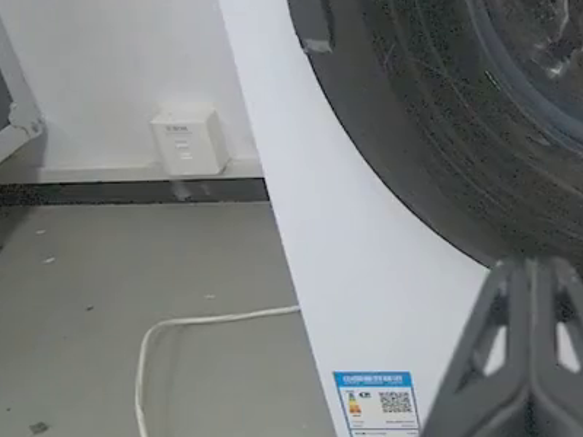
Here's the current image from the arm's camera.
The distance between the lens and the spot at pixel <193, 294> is 1079 mm.
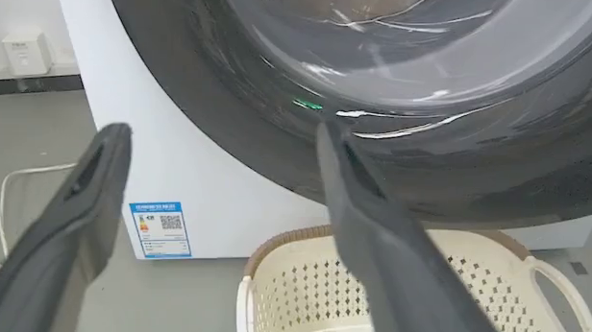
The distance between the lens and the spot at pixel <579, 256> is 720 mm.
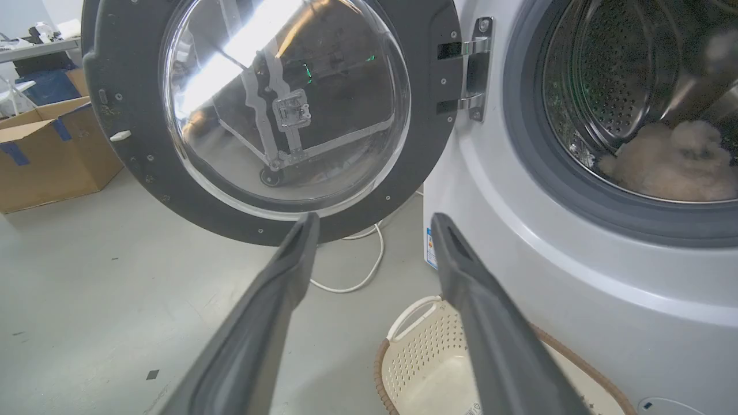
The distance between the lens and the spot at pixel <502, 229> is 463 mm.
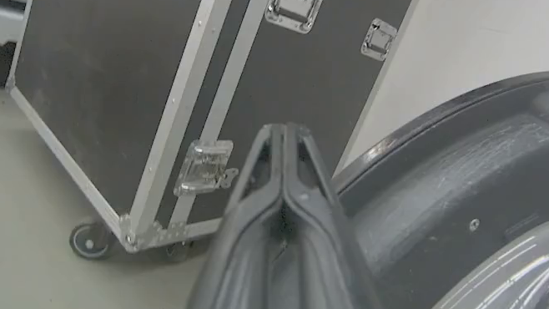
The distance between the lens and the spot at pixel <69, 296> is 942 mm.
